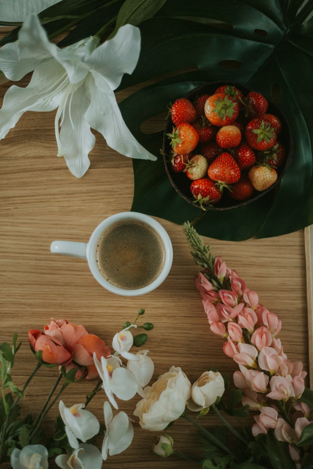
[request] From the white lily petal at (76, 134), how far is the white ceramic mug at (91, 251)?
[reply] 11.8 centimeters
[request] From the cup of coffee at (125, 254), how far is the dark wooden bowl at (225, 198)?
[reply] 11.7 centimeters
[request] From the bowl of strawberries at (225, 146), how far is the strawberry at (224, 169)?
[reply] 2.6 centimeters
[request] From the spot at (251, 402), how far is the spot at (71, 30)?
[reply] 40.1 centimeters
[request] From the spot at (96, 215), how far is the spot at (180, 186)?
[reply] 9.1 centimeters
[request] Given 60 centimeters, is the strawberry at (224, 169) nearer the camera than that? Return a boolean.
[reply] true
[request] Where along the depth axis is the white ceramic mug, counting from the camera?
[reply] 47.2 centimeters
